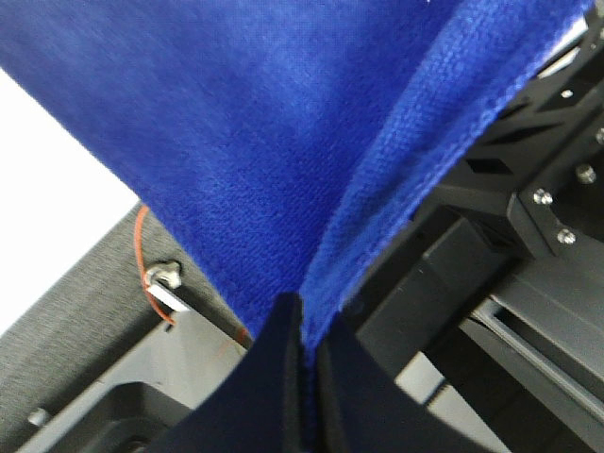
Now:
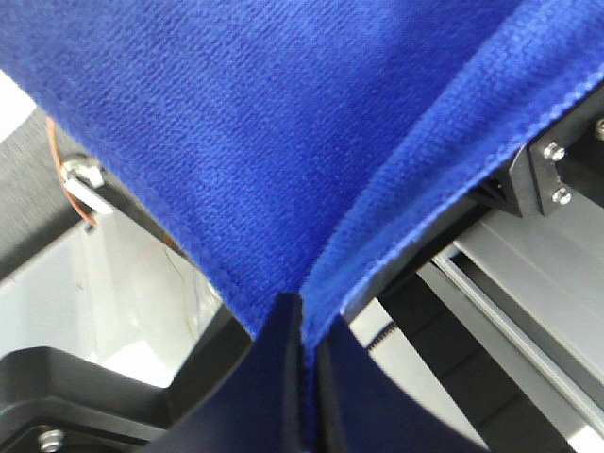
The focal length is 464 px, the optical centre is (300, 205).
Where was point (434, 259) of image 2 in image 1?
[476, 314]
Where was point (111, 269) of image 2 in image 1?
[188, 365]
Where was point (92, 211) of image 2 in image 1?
[172, 311]
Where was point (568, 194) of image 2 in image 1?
[571, 234]
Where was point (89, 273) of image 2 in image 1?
[168, 370]
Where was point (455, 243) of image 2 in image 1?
[494, 298]
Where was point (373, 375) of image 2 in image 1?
on the gripper
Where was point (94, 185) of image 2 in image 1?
[173, 286]
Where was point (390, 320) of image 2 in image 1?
[442, 377]
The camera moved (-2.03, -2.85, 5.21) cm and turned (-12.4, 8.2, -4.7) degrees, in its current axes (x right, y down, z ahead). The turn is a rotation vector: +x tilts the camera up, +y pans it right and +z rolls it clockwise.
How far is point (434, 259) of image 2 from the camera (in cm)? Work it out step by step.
In image 1: (476, 314)
Lens distortion: small
With the camera's turn undone = (476, 314) rotated by (12.4, -8.2, 4.7) degrees = (395, 220)
Shift in x = 395 - 434 = -39 px
Pixels from centre = 395 - 300 = 95 px
Depth = (focal length * move right - pixels from centre * move ahead) / shift = (464 * (-2.03) - 95 * 5.21) / (-39) = (-941.92 - 494.95) / (-39) = -1436.87 / (-39) = 36.8 cm
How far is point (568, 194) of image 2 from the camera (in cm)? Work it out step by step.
In image 1: (571, 234)
Lens distortion: small
With the camera's turn undone = (571, 234) rotated by (12.4, -8.2, 4.7) degrees = (490, 153)
Shift in x = 490 - 568 = -78 px
Pixels from centre = 490 - 300 = 190 px
Depth = (focal length * move right - pixels from centre * move ahead) / shift = (464 * (-2.03) - 190 * 5.21) / (-78) = (-941.92 - 989.9) / (-78) = -1931.82 / (-78) = 24.8 cm
